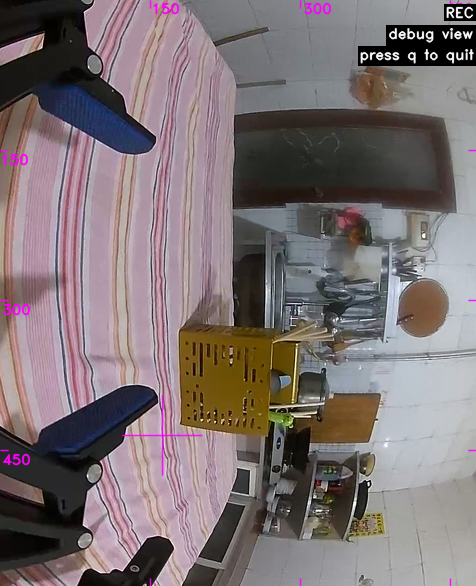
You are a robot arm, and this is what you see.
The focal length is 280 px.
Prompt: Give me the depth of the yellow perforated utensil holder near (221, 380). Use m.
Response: 0.38 m.

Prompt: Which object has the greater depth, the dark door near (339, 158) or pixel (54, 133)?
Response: The dark door near (339, 158).

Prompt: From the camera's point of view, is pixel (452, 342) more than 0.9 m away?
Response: Yes.

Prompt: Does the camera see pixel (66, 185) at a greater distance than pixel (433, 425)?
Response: No.

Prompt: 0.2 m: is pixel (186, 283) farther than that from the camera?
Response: Yes.

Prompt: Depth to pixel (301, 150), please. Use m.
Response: 1.56 m.

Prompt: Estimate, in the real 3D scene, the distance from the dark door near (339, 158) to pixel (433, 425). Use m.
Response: 2.03 m.

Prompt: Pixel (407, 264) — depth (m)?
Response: 1.46 m.

